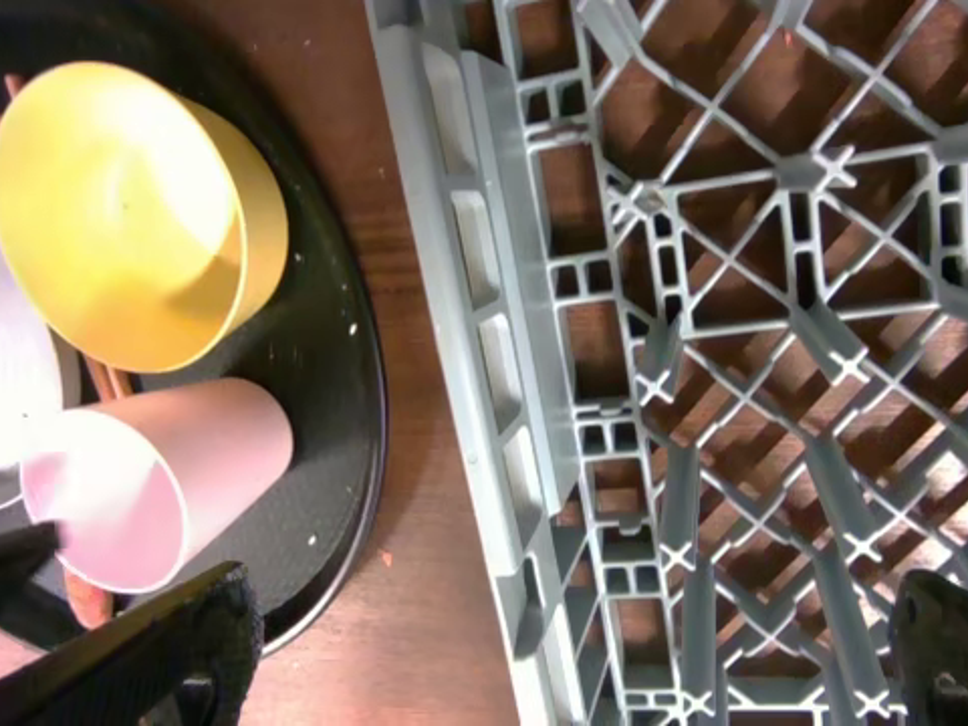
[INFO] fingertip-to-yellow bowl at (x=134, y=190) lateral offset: 20.4 centimeters to the left
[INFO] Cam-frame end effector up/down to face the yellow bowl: up
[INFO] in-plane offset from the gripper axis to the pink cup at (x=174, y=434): 15.1 centimeters to the left, 5.8 centimeters down
